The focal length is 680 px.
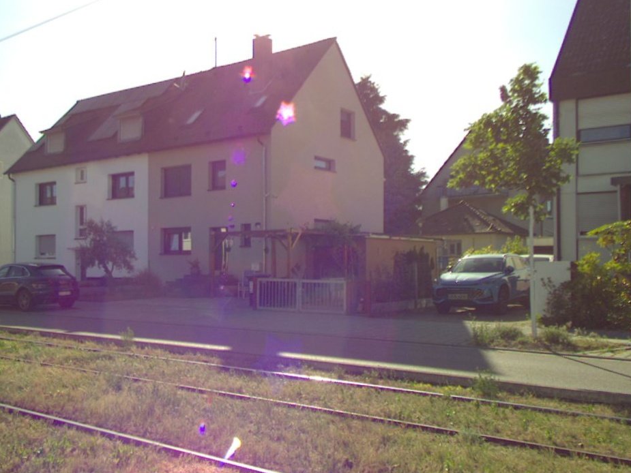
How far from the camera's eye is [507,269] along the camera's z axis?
2018 centimetres

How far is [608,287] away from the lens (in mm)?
15513

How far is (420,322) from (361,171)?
18.1m

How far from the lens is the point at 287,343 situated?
1282cm

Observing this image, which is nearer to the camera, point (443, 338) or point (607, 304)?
point (443, 338)

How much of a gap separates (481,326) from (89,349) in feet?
28.8

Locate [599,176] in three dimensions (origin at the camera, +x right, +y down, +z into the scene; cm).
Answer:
(816, -169, 2126)

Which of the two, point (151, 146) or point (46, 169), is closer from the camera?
point (151, 146)

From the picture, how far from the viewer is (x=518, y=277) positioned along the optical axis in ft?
67.4

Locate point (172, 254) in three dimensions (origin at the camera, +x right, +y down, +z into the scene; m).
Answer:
(-6.54, 0.81, 30.40)

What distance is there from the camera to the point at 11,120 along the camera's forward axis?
46070mm

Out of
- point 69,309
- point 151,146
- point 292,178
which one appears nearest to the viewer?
point 69,309

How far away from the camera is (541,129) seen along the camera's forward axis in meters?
12.3

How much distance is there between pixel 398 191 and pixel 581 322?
127 feet

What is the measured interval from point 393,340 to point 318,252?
16.0 m

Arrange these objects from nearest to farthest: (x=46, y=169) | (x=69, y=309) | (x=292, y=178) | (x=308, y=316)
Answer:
(x=308, y=316), (x=69, y=309), (x=292, y=178), (x=46, y=169)

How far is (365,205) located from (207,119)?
8.96m

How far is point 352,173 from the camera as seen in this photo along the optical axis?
1307 inches

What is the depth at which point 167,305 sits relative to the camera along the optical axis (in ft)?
73.9

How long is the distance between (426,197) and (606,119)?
3369 centimetres

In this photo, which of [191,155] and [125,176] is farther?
[125,176]

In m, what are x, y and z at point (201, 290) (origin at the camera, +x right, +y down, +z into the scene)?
(-4.56, 2.11, 26.71)

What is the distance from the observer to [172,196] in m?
30.9
